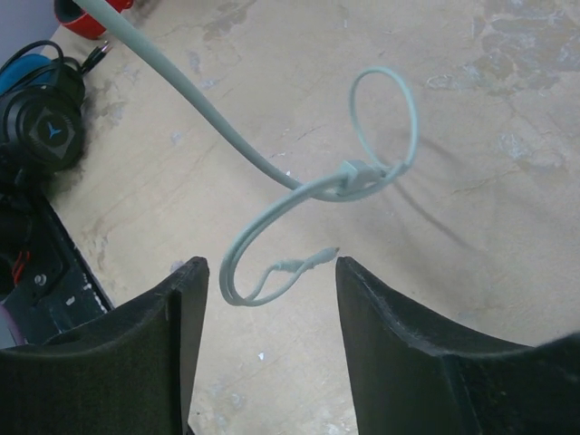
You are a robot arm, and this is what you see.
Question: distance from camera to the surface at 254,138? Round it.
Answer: approx. 40cm

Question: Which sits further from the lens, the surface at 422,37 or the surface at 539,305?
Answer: the surface at 422,37

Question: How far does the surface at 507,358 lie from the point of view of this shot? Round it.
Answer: approx. 4cm

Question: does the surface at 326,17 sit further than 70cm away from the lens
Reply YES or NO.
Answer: NO

